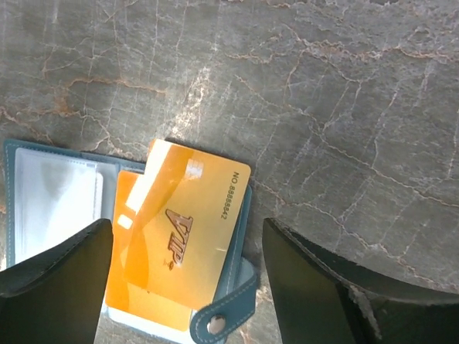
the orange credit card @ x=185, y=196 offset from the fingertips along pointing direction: 25 mm
